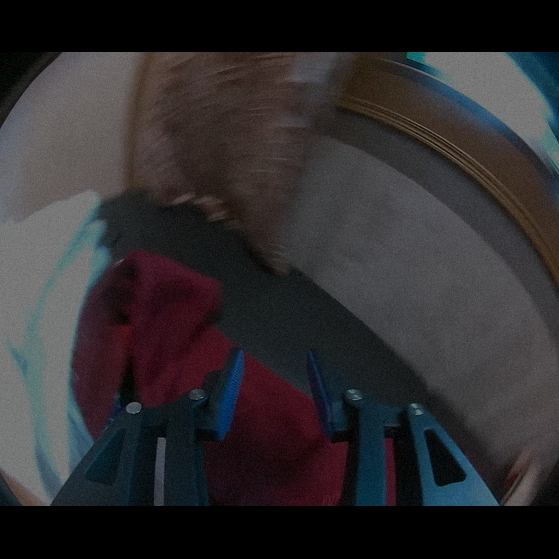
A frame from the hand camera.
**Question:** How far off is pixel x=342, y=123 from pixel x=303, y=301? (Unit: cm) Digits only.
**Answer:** 31.5

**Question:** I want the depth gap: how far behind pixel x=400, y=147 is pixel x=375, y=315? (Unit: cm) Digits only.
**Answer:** 14.9

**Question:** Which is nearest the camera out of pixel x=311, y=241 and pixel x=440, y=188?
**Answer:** pixel x=440, y=188

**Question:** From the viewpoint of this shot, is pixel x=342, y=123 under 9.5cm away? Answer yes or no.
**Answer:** No.

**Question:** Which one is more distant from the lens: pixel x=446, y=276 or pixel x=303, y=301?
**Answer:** pixel x=303, y=301

